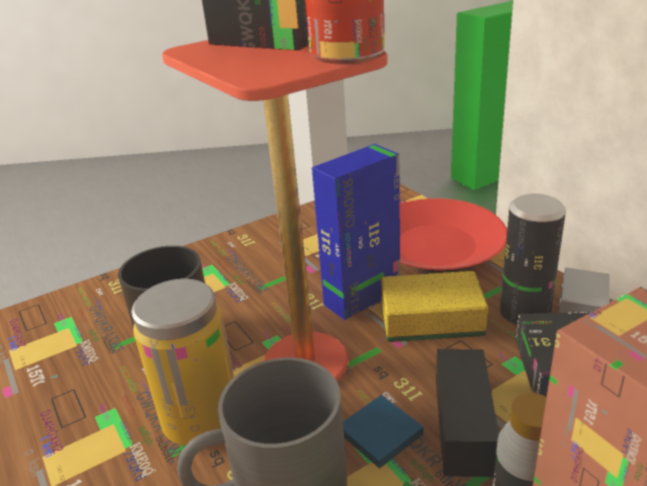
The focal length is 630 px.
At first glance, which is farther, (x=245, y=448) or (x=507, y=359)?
(x=507, y=359)

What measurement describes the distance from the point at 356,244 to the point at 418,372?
0.14 m

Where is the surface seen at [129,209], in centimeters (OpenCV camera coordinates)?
(-74.4, -13.0, 244.5)

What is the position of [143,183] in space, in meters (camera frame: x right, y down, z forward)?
(-0.749, -0.246, 2.635)

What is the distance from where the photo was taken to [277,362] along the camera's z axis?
491 millimetres

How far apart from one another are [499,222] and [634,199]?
27.7 cm

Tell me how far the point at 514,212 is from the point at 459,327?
13.0 cm

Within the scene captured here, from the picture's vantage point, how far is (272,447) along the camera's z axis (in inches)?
16.45

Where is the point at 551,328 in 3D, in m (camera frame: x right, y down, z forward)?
(0.217, 0.081, 0.588)

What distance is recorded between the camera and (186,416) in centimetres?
52.3

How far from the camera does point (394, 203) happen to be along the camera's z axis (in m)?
0.66

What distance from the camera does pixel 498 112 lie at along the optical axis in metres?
2.27

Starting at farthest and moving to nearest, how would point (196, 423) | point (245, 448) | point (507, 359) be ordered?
point (507, 359) > point (196, 423) > point (245, 448)

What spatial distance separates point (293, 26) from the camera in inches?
17.98

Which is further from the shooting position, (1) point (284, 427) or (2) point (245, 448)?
(1) point (284, 427)

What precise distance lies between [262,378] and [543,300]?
0.30 metres

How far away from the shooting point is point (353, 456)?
52.5 cm

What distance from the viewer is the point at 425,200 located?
0.85 metres

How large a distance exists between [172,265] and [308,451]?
12.16 inches

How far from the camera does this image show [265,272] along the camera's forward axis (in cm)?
77.3

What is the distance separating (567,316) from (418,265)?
0.624 ft

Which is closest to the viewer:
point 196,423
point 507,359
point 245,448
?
point 245,448
